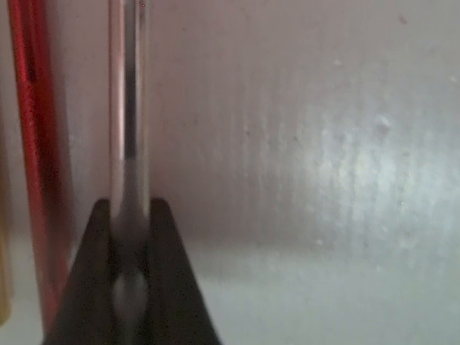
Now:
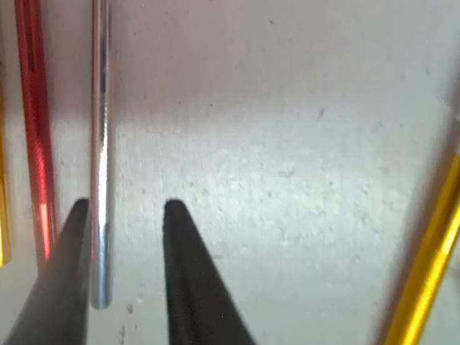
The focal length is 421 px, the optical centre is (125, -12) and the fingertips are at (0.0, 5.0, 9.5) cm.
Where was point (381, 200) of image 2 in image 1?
out of view
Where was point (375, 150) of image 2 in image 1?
out of view
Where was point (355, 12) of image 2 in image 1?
out of view
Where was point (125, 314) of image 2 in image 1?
out of view
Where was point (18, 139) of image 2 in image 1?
[15, 163]
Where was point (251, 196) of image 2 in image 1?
[348, 267]
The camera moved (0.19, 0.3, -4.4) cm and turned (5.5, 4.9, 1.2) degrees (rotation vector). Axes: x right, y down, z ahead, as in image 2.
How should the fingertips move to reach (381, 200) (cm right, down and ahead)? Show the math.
Same point in image 1: out of view, so can't triangulate
Estimated depth ≈ 13.1 cm
Right of the camera ≈ 8.0 cm
Down from the camera ≈ 6.2 cm
From the fingertips = (right, down, depth) - fingertips = (8.0, 6.2, 13.1) - (0.0, 5.0, 9.5) = (8.0, 1.2, 3.6) cm
Between the fingers? no
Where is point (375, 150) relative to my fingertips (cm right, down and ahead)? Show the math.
Same point in image 1: out of view, so can't triangulate
Estimated depth ≈ 13.0 cm
Right of the camera ≈ 7.7 cm
Down from the camera ≈ 4.7 cm
From the fingertips = (right, down, depth) - fingertips = (7.7, 4.7, 13.0) - (0.0, 5.0, 9.5) = (7.7, -0.3, 3.5) cm
Between the fingers? no
